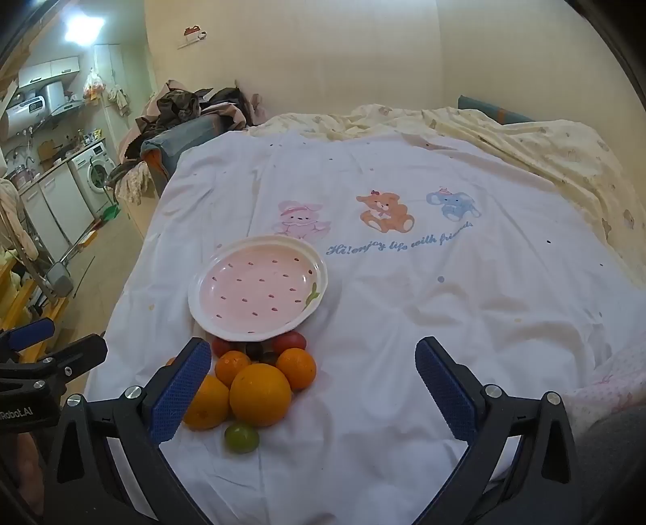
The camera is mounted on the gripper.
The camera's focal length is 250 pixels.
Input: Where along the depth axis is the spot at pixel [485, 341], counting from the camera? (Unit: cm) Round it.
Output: 24
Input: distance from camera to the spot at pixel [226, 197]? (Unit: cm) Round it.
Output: 56
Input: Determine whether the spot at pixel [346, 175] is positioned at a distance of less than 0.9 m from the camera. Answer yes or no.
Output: Yes.
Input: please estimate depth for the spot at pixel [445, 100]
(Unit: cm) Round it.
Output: 138
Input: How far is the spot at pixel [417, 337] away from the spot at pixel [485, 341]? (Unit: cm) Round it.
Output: 9
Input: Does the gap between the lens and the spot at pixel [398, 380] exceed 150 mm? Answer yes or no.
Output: Yes.
